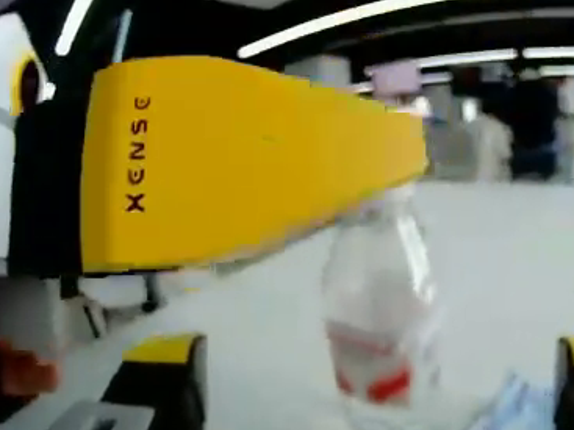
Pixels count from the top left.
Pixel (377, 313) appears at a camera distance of 123 millimeters.
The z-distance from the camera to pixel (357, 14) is 3680 millimeters.
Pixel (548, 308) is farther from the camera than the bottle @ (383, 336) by 121 millimeters.
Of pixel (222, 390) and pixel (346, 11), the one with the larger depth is pixel (346, 11).
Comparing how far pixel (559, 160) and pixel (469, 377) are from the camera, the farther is pixel (559, 160).
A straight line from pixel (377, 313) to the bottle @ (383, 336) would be 10 millimeters long.
